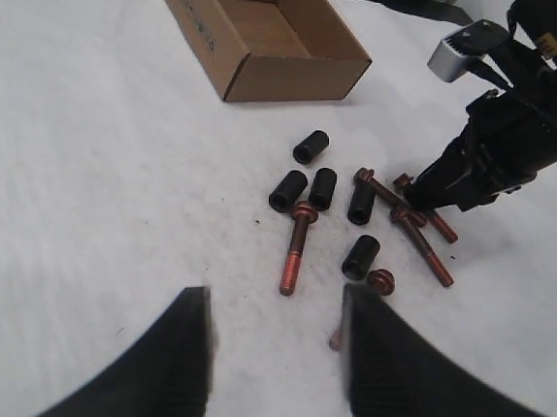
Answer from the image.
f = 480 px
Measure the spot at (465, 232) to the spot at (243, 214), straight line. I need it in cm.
About 22 centimeters.
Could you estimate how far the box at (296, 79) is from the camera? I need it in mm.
Depth: 406 millimeters.
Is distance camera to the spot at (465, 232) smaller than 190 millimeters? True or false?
False
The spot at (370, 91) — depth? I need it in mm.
I'd say 498 millimeters.
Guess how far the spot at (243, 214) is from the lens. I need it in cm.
The spot at (243, 214) sits about 32 centimeters away.
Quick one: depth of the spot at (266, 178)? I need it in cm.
I'd estimate 35 centimeters.
